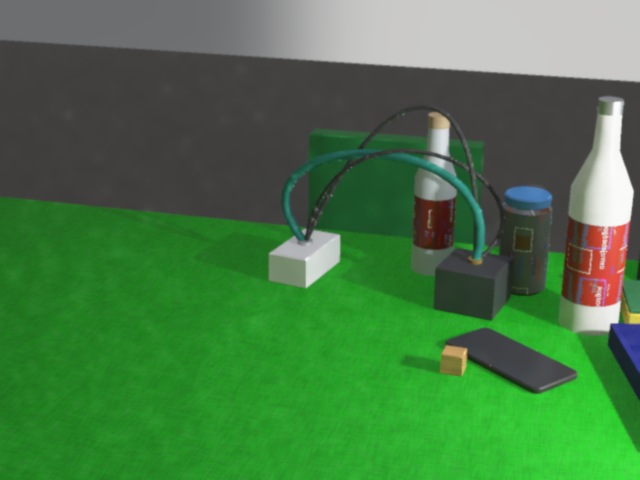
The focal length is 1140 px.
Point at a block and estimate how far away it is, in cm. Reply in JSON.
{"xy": [453, 360], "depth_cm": 135.3}
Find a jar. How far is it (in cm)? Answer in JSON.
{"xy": [527, 237], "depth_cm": 154.7}
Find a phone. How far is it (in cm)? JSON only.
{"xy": [513, 360], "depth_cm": 138.1}
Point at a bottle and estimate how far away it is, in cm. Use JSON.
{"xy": [433, 204], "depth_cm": 161.2}
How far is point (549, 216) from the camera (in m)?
1.55
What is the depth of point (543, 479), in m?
1.15
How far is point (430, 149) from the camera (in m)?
1.60
